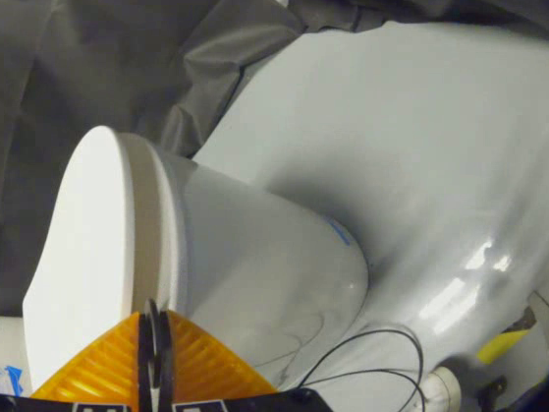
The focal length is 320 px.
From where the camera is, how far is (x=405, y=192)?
0.469 m

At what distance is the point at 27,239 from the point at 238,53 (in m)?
0.971

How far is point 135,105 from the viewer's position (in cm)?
84.1

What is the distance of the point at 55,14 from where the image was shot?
0.513 metres

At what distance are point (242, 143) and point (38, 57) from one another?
630 mm

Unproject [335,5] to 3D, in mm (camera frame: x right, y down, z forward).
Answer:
(182, -463, 536)

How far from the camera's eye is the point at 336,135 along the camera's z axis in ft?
2.014

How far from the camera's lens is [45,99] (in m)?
0.657

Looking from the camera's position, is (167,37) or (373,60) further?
(167,37)

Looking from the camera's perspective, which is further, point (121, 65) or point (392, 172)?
point (121, 65)

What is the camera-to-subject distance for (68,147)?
78.0 cm

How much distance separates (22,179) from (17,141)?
0.471 feet

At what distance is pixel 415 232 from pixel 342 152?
0.783 feet

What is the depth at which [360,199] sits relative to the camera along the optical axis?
1.777ft

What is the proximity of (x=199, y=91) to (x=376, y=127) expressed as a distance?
609mm

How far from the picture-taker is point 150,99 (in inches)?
34.05

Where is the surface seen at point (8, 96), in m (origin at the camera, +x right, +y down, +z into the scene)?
(-0.677, -0.344, 0.569)

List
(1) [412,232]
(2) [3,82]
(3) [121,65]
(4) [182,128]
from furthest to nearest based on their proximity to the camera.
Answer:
(4) [182,128] → (3) [121,65] → (2) [3,82] → (1) [412,232]

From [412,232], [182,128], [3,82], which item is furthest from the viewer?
[182,128]

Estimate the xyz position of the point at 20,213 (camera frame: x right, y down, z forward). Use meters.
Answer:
(-0.777, 0.040, 0.752)

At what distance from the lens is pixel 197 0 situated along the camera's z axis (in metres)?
0.664

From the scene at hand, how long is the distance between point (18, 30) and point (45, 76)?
0.179m

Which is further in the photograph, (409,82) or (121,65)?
(121,65)
